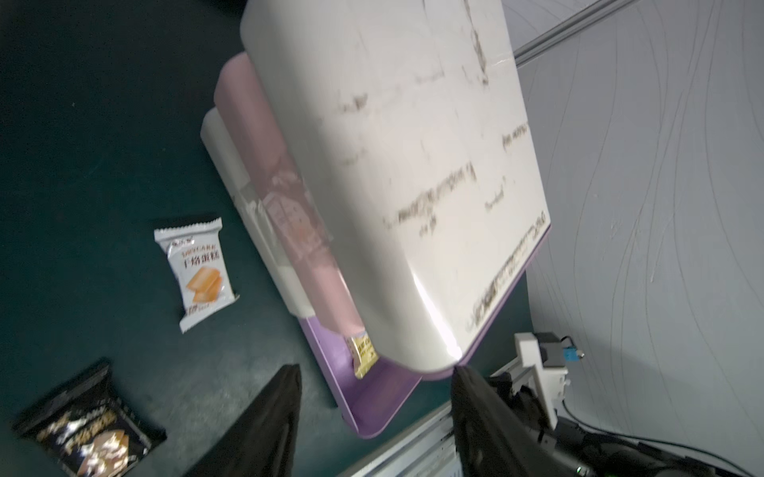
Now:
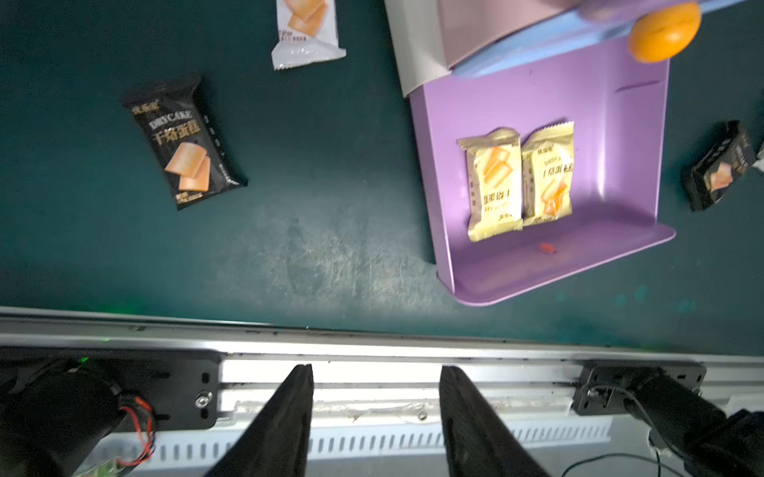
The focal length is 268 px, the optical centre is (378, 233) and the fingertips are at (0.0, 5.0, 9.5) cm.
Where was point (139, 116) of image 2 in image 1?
[45, 439]
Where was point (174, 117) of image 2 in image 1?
[86, 418]
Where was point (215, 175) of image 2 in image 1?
[136, 448]
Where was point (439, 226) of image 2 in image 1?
[332, 382]
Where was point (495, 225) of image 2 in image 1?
[369, 360]
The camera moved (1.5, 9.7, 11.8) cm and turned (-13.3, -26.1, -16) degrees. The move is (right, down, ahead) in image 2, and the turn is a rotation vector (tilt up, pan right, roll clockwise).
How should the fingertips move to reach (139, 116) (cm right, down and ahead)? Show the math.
In image 1: (45, 439)
Lens distortion: small, but non-square pixels can throw off triangulation
Depth by eye ≈ 17.8 cm
Right of the camera ≈ -16.0 cm
Down from the camera ≈ -7.3 cm
Offset = (right, down, depth) − fingertips = (-16.0, -7.3, 17.8) − (0.0, 5.0, 9.5) = (-16.0, -12.3, 8.3) cm
Between the fingers? no
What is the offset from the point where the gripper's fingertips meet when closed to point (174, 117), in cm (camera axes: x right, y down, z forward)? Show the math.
In image 1: (86, 418)
Lens distortion: small, but non-square pixels can throw off triangulation
Depth by eye ≈ 18.5 cm
Right of the camera ≈ -14.1 cm
Down from the camera ≈ -7.5 cm
Offset = (right, down, depth) − fingertips = (-14.1, -7.5, 18.5) − (0.0, 5.0, 9.5) = (-14.1, -12.5, 9.0) cm
Between the fingers? no
